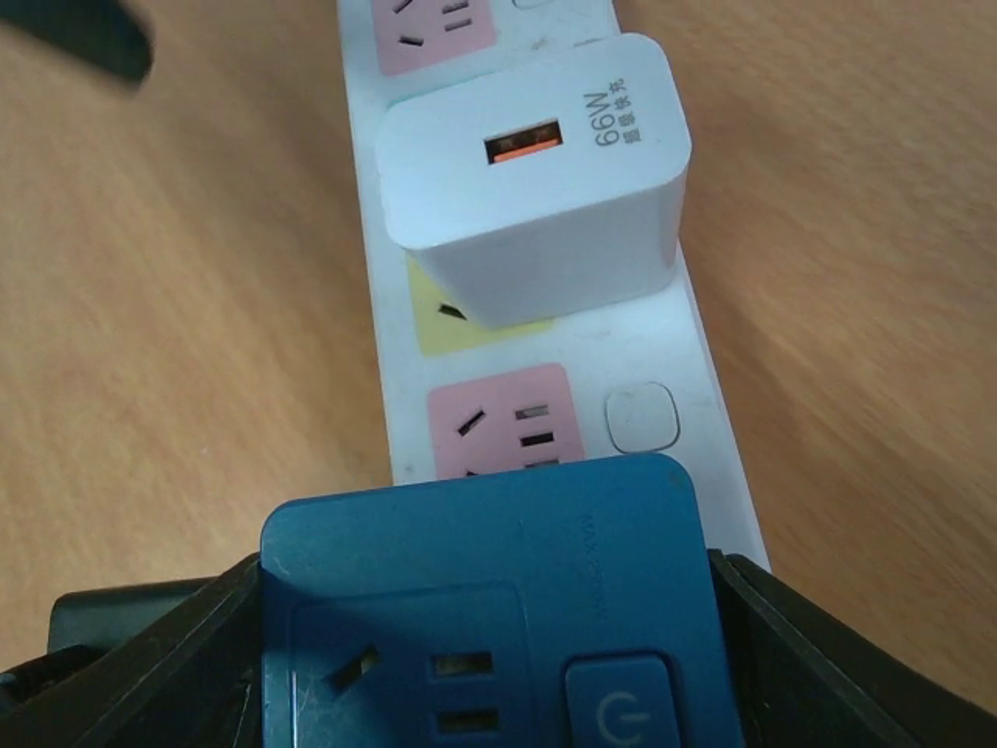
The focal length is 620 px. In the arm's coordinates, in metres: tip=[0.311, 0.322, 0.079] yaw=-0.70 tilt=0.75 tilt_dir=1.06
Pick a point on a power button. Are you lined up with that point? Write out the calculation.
Power button: pixel (620, 705)
Where the gripper would land, going straight down: (498, 586)
Error right in the picture ≈ 0.018 m
Error up in the picture ≈ -0.011 m
Picture right, in the arm's axes = (cos(yaw), sin(yaw)) = (cos(-0.70), sin(-0.70)) = (0.765, -0.644)
Picture up, in the arm's axes = (-sin(yaw), cos(yaw)) = (0.644, 0.765)
Move = error right · picture right + error up · picture up = 0.018 · (0.765, -0.644) + (-0.011) · (0.644, 0.765) = (0.007, -0.020) m
Target = tip + move = (0.311, 0.322) + (0.007, -0.020) = (0.318, 0.302) m
Distance to move = √(0.007² + (-0.020)²) = 0.021 m
Lined up (within 0.02 m)? 0.021 ≥ 0.02, so no
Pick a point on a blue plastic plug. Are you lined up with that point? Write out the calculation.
Blue plastic plug: pixel (527, 606)
Where the gripper would land, going straight down: (498, 586)
Error right in the picture ≈ 0.007 m
Error up in the picture ≈ -0.001 m
Picture right, in the arm's axes = (cos(yaw), sin(yaw)) = (cos(-0.70), sin(-0.70)) = (0.765, -0.644)
Picture up, in the arm's axes = (-sin(yaw), cos(yaw)) = (0.644, 0.765)
Move = error right · picture right + error up · picture up = 0.007 · (0.765, -0.644) + (-0.001) · (0.644, 0.765) = (0.005, -0.005) m
Target = tip + move = (0.311, 0.322) + (0.005, -0.005) = (0.316, 0.317) m
Distance to move = √(0.005² + (-0.005)²) = 0.007 m
Lined up (within 0.02 m)? 0.007 < 0.02, so yes
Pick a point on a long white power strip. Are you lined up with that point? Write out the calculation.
Long white power strip: pixel (611, 381)
Where the gripper would land, going straight down: (498, 586)
Error right in the picture ≈ 0.019 m
Error up in the picture ≈ 0.042 m
Picture right, in the arm's axes = (cos(yaw), sin(yaw)) = (cos(-0.70), sin(-0.70)) = (0.765, -0.644)
Picture up, in the arm's axes = (-sin(yaw), cos(yaw)) = (0.644, 0.765)
Move = error right · picture right + error up · picture up = 0.019 · (0.765, -0.644) + 0.042 · (0.644, 0.765) = (0.042, 0.020) m
Target = tip + move = (0.311, 0.322) + (0.042, 0.020) = (0.353, 0.342) m
Distance to move = √(0.042² + 0.020²) = 0.047 m
Lined up (within 0.02 m)? 0.047 ≥ 0.02, so no
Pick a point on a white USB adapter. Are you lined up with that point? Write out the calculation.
White USB adapter: pixel (535, 178)
Where the gripper would land, going straight down: (498, 586)
Error right in the picture ≈ 0.008 m
Error up in the picture ≈ 0.063 m
Picture right, in the arm's axes = (cos(yaw), sin(yaw)) = (cos(-0.70), sin(-0.70)) = (0.765, -0.644)
Picture up, in the arm's axes = (-sin(yaw), cos(yaw)) = (0.644, 0.765)
Move = error right · picture right + error up · picture up = 0.008 · (0.765, -0.644) + 0.063 · (0.644, 0.765) = (0.047, 0.043) m
Target = tip + move = (0.311, 0.322) + (0.047, 0.043) = (0.358, 0.365) m
Distance to move = √(0.047² + 0.043²) = 0.064 m
Lined up (within 0.02 m)? 0.064 ≥ 0.02, so no
